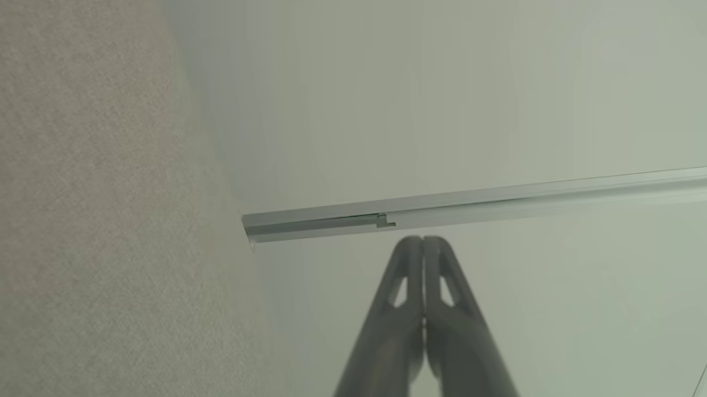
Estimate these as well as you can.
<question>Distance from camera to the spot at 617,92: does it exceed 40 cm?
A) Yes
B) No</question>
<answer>A) Yes</answer>
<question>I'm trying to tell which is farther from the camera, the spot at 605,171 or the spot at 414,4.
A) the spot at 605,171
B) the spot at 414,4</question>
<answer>A) the spot at 605,171</answer>
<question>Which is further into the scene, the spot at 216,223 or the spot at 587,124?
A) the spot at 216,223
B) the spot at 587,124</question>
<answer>B) the spot at 587,124</answer>
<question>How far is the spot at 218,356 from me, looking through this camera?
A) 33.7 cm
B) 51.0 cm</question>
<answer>A) 33.7 cm</answer>
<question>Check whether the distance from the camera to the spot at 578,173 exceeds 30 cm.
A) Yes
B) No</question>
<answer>A) Yes</answer>
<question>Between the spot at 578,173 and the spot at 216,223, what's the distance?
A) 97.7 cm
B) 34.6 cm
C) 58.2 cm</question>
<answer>C) 58.2 cm</answer>
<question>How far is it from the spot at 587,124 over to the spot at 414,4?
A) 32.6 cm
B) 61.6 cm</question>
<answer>A) 32.6 cm</answer>
